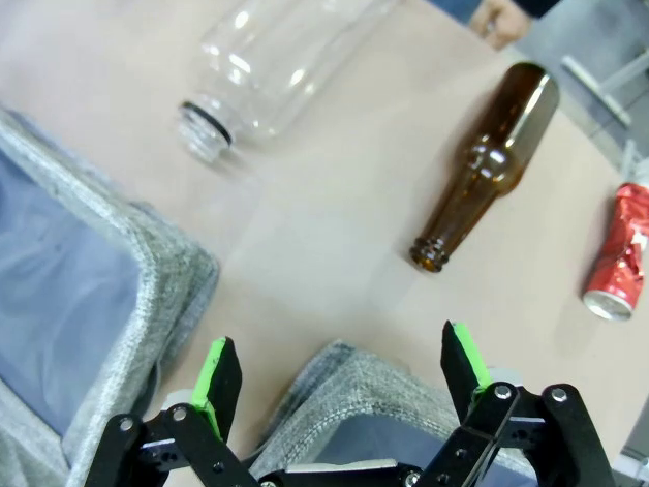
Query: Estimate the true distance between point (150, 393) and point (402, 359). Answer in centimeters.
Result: Approximately 17.1 centimeters.
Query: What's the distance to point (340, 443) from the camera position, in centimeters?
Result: Maybe 24.2 centimeters.
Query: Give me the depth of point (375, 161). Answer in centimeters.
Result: That's 27.1 centimeters.
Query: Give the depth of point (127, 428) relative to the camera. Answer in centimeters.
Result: 8.5 centimeters.
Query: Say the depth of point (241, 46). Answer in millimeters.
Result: About 270 millimeters.
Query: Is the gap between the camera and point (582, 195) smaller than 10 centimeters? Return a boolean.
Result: False
